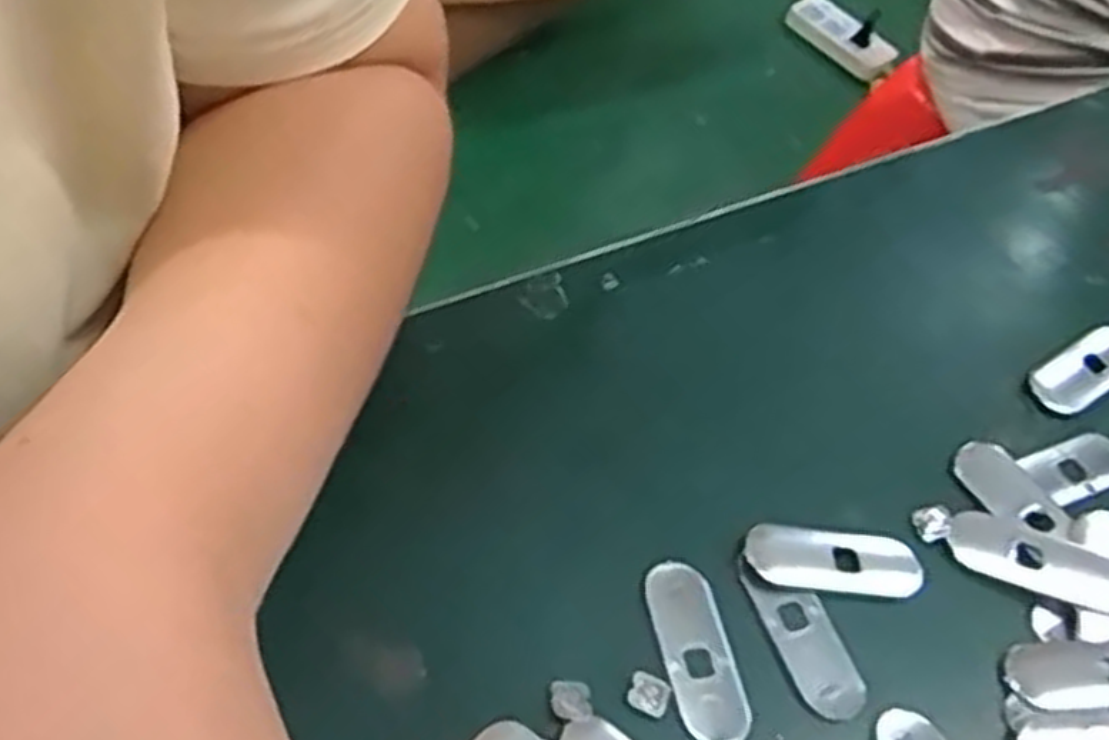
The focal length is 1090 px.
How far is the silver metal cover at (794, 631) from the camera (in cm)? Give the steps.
Edges: (742, 560), (829, 721)
Real size ≈ 5.0 cm
Apparent size = √((829 - 742)² + (721 - 560)²) = 183 px
Depth = focal length × real size / apparent size = 1090 × 5.0 / 183 = 29.8 cm
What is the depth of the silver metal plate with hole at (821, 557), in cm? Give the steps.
Edges: (741, 552), (924, 572)
Real size ≈ 5.3 cm
Apparent size = √((924 - 741)² + (572 - 552)²) = 184 px
Depth = focal length × real size / apparent size = 1090 × 5.3 / 184 = 31.4 cm
